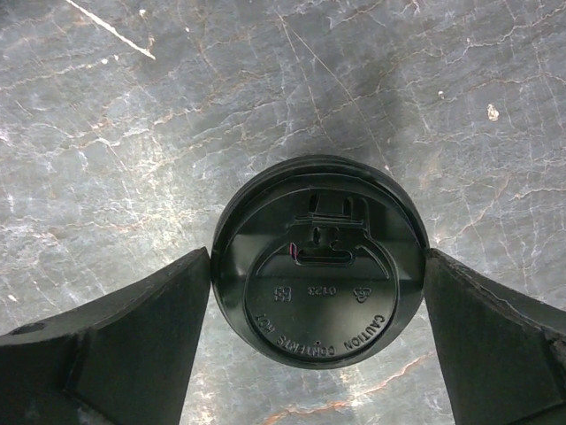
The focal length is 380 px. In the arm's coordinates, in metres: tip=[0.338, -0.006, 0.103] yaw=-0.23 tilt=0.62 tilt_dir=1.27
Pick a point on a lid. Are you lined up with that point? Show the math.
Lid: pixel (319, 247)
Spot straight below the gripper: (315, 256)
Error right in the picture ≈ 0.001 m
Error up in the picture ≈ 0.007 m
Picture right, in the arm's axes = (cos(yaw), sin(yaw)) = (cos(-0.23), sin(-0.23)) = (0.974, -0.228)
Picture up, in the arm's axes = (-sin(yaw), cos(yaw)) = (0.228, 0.974)
Move = error right · picture right + error up · picture up = 0.001 · (0.974, -0.228) + 0.007 · (0.228, 0.974) = (0.003, 0.007) m
Target = tip + move = (0.338, -0.006) + (0.003, 0.007) = (0.341, 0.001) m
Distance to move = √(0.003² + 0.007²) = 0.008 m
Lined up (within 0.02 m)? 0.008 < 0.02, so yes
